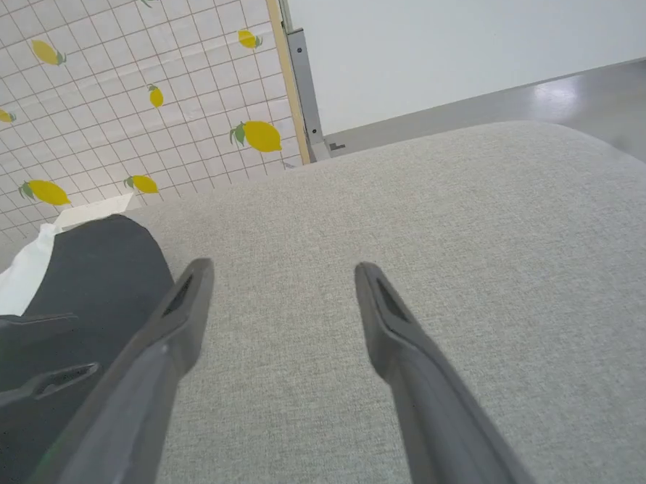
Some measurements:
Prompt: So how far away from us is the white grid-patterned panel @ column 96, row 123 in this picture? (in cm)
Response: 76.8 centimeters

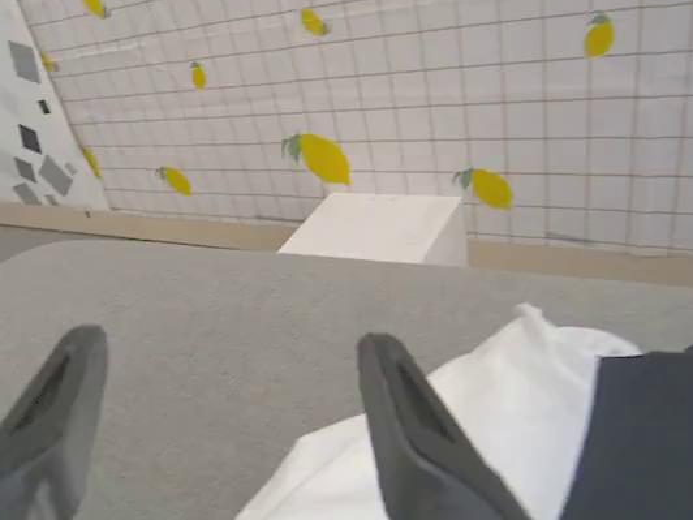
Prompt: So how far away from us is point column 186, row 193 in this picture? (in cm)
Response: 126.6 centimeters

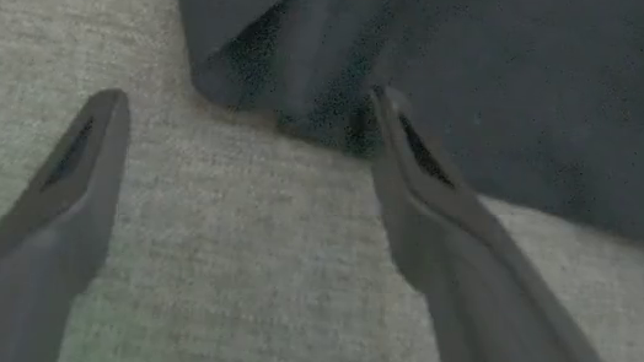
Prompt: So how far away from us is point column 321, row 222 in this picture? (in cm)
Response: 11.0 centimeters

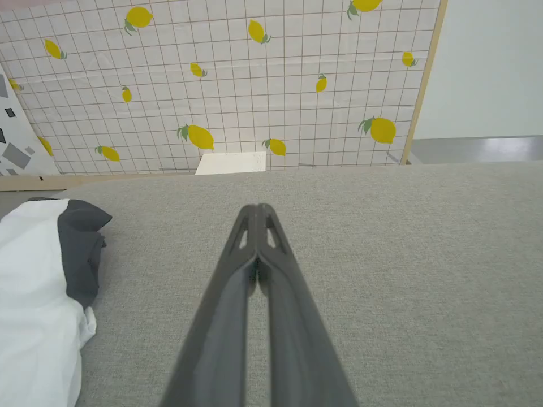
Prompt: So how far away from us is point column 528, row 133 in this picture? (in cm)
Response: 113.7 centimeters

